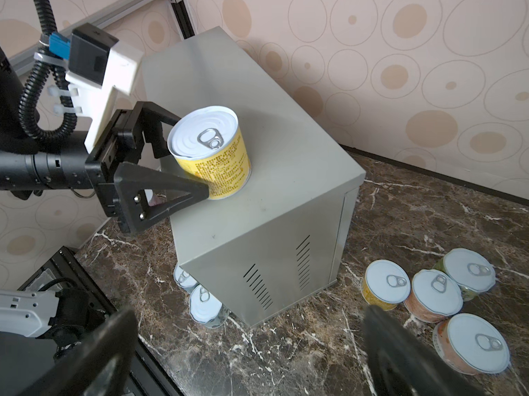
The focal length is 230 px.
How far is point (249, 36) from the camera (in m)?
0.703
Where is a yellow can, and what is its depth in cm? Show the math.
Pixel: (216, 161)
Endpoints: (189, 113), (240, 188)
Size in pixels = √((240 - 189)² + (188 - 113)²) = 91 px
Real size ≈ 9.5 cm
Depth = focal length · real size / size in pixels = 230 · 9.5 / 91 = 24.0 cm
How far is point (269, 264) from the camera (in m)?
0.307
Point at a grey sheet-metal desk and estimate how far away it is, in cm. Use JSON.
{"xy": [276, 205], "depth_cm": 23.8}
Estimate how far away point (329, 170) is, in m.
0.250
